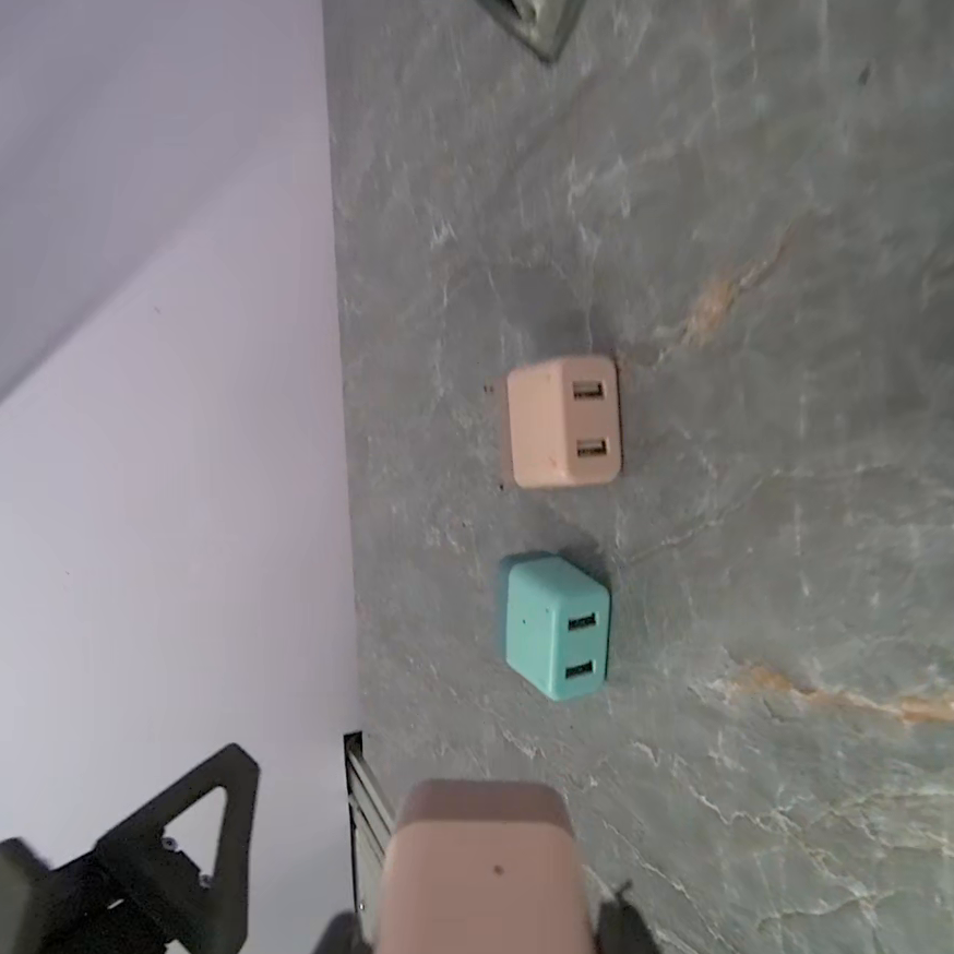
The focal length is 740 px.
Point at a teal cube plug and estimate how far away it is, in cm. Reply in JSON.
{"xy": [558, 606], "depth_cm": 25.7}
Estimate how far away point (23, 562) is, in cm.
53.9
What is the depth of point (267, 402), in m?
0.574
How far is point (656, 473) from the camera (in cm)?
23.2
